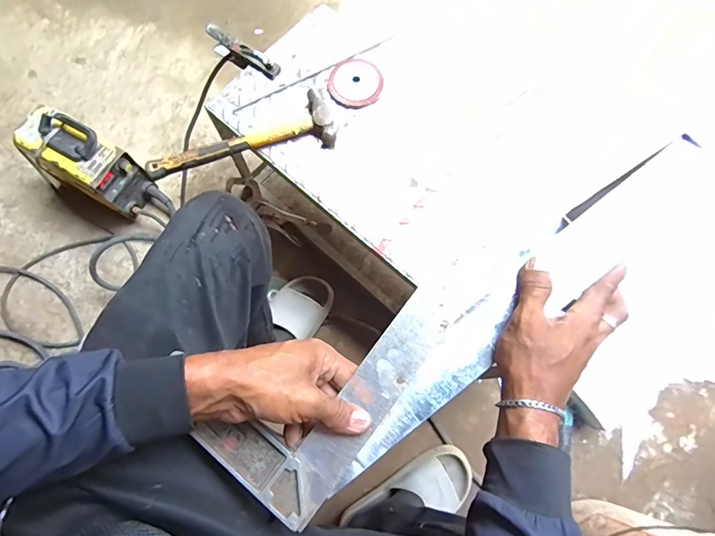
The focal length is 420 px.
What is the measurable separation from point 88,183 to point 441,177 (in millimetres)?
693

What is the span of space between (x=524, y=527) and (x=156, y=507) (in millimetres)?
289

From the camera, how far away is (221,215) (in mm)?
434

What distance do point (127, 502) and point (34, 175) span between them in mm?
988

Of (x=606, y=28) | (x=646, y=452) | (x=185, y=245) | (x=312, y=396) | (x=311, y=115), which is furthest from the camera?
(x=606, y=28)

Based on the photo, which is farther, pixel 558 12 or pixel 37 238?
pixel 558 12

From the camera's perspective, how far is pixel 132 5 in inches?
45.92

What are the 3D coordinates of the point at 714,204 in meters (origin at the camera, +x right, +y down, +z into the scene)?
(0.845, -0.151, 1.023)

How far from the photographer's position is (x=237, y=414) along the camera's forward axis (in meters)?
0.33

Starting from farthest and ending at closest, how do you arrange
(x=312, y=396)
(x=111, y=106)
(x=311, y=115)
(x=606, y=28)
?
(x=606, y=28) > (x=111, y=106) > (x=311, y=115) > (x=312, y=396)

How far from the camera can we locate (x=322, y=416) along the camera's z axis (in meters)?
0.33

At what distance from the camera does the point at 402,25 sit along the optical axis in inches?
50.35

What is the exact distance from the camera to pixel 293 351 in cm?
34.1

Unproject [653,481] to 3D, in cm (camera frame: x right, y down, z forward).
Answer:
(58.9, 42.7, 85.4)

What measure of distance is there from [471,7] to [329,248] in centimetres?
104.4

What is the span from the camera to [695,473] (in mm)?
853

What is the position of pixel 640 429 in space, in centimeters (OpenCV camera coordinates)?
(58.1, 33.3, 88.1)

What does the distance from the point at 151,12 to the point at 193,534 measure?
131.7 cm

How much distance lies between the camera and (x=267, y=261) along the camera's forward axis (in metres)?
0.49

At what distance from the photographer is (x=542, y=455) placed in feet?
1.03

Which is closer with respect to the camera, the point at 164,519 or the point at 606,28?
the point at 164,519

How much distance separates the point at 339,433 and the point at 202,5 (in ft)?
4.17

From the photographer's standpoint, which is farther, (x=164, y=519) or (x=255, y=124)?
(x=255, y=124)
